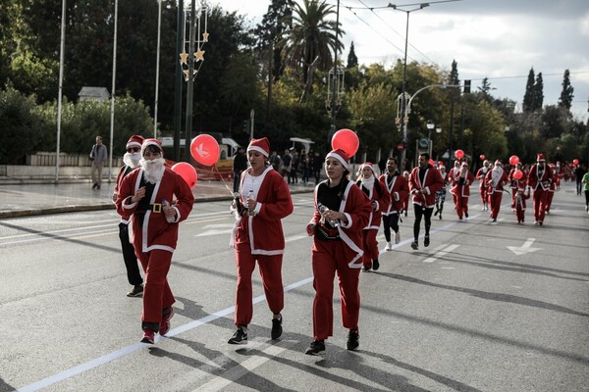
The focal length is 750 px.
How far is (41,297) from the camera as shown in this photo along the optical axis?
25.4 ft

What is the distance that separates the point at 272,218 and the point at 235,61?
50.3 m

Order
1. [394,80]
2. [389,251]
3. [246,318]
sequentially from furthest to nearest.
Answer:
[394,80], [389,251], [246,318]

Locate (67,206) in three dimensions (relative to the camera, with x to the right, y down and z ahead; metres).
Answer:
(-5.46, 0.25, 17.98)

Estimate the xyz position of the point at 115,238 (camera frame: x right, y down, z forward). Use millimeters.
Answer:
(-3122, 744, 13039)

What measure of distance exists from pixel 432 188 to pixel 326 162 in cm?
746

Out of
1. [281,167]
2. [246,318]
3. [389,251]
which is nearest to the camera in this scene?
[246,318]

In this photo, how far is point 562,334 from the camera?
7160mm

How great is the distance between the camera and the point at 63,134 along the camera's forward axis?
96.5 ft

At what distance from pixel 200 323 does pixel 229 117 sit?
5000 cm

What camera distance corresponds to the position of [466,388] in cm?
527

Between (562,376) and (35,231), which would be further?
(35,231)

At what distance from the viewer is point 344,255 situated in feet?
20.1

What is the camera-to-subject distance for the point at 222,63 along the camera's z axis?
55094 millimetres

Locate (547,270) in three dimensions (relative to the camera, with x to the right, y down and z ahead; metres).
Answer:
(3.93, 1.17, 11.62)

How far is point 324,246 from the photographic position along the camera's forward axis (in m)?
6.14

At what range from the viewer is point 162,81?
5000 centimetres

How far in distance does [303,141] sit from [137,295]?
42952 millimetres

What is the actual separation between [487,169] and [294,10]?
37760 millimetres

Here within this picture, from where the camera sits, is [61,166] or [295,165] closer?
[61,166]

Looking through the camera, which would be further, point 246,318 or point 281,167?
point 281,167

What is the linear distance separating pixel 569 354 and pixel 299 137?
50.1 metres

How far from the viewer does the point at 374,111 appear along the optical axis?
61906mm
